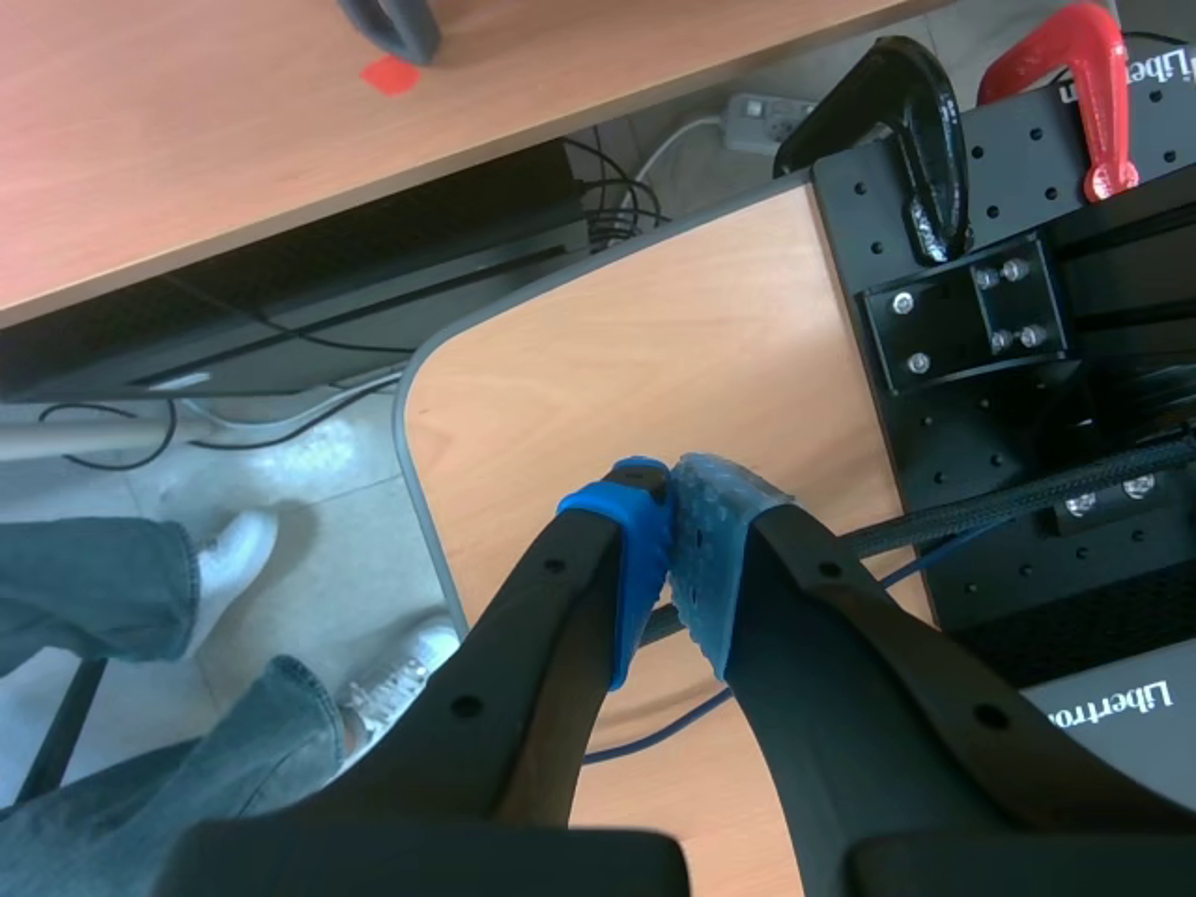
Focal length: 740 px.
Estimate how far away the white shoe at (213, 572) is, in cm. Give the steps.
Physical span ≈ 7.5 cm
Opposite edges: (197, 559), (240, 595)
Span in pixels = √((240 − 197)² + (595 − 559)²) = 56 px
Depth = focal length × physical span / span in pixels = 740 × 7.5 / 56 = 99.1 cm
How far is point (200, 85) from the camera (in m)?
0.377
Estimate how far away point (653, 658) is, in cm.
39.0
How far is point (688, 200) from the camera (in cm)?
106.2
